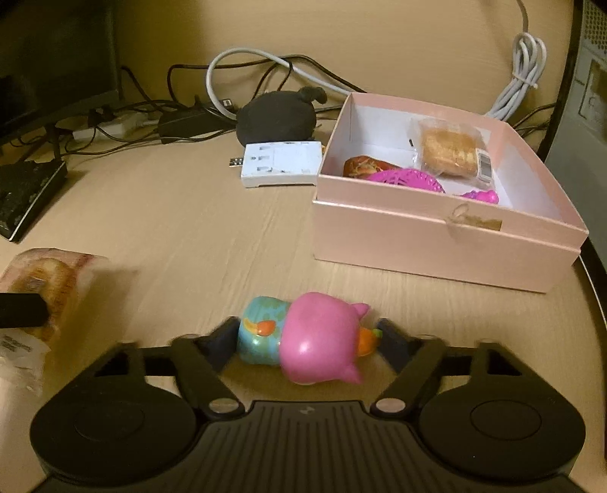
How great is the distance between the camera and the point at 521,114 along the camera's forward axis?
27.6 centimetres

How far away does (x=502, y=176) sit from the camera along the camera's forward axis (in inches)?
10.72

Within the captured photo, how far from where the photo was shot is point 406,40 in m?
0.274

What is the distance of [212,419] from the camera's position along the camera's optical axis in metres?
0.050

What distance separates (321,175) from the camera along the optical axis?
6.12 inches

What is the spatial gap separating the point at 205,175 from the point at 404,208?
0.715 feet

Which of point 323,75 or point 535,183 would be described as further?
point 323,75

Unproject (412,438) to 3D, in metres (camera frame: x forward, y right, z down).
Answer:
(0.044, 0.020, 0.037)

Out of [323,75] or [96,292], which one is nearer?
[96,292]

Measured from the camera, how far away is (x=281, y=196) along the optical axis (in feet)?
0.833

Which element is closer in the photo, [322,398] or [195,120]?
[322,398]

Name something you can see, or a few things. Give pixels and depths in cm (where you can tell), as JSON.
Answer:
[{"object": "open pink box", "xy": [436, 243], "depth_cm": 16.5}, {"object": "white adapter", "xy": [281, 163], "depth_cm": 25.6}, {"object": "reddish packet", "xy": [364, 167], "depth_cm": 25.0}, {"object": "wrapped pastry", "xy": [450, 152], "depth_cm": 24.9}, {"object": "roll", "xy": [46, 281]}]

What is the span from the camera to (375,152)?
12.15 inches

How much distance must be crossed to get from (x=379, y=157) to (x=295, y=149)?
0.099 m

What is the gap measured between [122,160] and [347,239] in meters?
0.346

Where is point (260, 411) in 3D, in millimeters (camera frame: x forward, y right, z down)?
(54, -11, 34)

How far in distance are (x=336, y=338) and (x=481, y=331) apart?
0.113 metres

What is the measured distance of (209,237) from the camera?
0.720ft
